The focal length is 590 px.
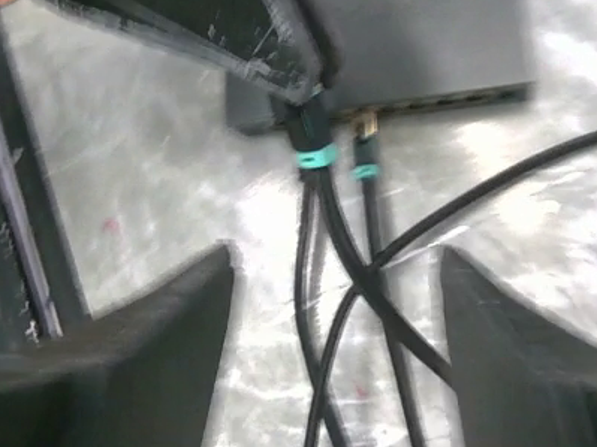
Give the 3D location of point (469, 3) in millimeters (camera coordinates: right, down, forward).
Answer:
(84, -109, 279)

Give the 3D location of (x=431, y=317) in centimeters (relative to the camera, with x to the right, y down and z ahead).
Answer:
(6.6, 4.6, 28.9)

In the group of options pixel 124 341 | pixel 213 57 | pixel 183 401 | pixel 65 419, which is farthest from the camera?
pixel 213 57

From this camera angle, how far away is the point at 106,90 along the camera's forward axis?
374mm

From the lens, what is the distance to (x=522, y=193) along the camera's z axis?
11.12 inches

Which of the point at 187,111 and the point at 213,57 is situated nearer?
the point at 213,57

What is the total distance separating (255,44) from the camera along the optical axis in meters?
0.156

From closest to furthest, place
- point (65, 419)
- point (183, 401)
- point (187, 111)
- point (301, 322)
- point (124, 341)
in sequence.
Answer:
point (65, 419)
point (124, 341)
point (183, 401)
point (301, 322)
point (187, 111)

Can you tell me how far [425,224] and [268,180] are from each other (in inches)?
3.59

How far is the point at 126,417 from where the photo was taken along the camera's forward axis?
0.086m

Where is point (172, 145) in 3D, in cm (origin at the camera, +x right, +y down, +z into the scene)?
(-7.3, -4.6, 35.2)

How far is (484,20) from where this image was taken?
0.276 m

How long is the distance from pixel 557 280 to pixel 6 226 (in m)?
0.323

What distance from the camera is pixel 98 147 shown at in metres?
0.370

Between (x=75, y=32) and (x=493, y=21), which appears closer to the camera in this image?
(x=493, y=21)

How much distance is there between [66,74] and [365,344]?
0.256 metres

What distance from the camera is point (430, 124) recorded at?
0.302m

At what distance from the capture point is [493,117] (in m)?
0.292

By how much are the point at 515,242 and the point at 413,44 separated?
0.363 ft

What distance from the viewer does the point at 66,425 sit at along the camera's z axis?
0.229ft

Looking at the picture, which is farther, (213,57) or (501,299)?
(213,57)

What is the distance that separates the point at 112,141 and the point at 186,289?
0.905 ft

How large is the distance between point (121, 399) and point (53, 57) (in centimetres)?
36.1
